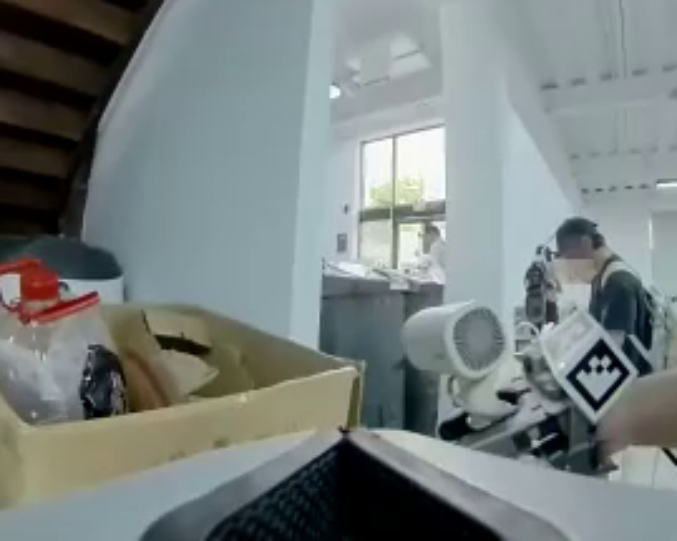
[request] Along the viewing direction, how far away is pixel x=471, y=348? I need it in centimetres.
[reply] 34.6
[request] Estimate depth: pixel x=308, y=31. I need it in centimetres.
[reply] 87.9
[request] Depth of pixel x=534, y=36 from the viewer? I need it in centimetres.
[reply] 210.3
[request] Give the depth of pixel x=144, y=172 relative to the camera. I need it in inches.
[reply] 57.6
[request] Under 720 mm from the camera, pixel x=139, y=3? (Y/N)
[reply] N.
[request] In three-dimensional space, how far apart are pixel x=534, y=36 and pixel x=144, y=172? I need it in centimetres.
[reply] 251.6
